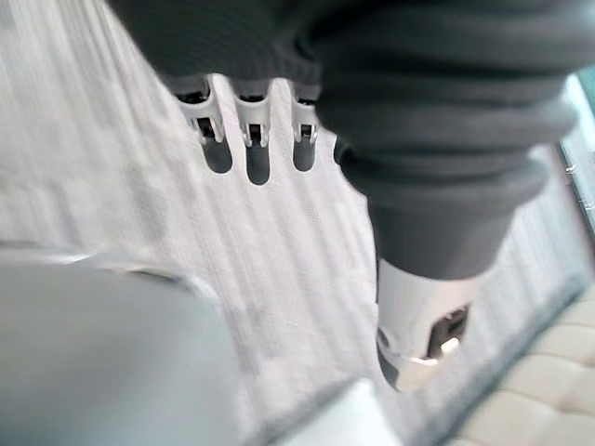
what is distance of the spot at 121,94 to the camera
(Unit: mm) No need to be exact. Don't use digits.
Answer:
Five hundred twenty-three millimetres.
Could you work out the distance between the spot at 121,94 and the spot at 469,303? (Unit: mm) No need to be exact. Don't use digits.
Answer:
Six hundred forty-nine millimetres.
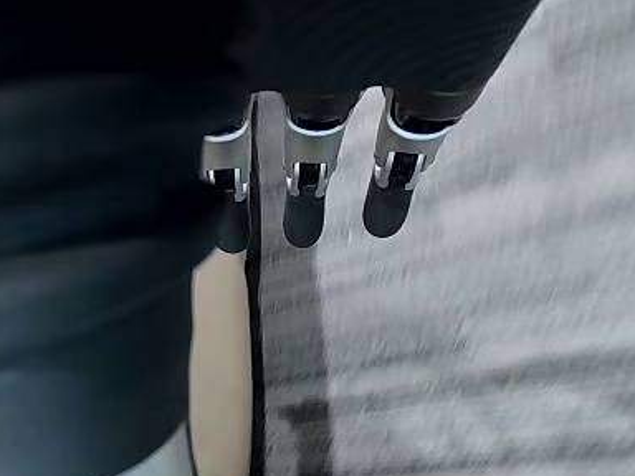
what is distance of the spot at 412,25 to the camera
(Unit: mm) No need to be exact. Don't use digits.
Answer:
Seventy-four millimetres.
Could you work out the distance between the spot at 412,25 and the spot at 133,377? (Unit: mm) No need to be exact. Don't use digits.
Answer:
Sixty-two millimetres.
